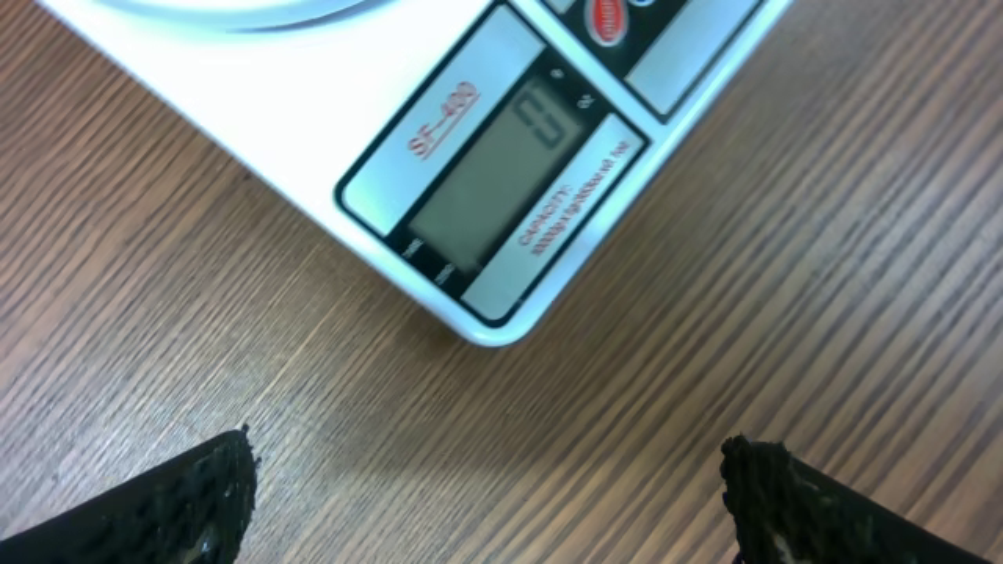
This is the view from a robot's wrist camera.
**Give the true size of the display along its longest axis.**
5.1 cm

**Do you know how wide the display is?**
1.9 cm

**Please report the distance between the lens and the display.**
13.2 cm

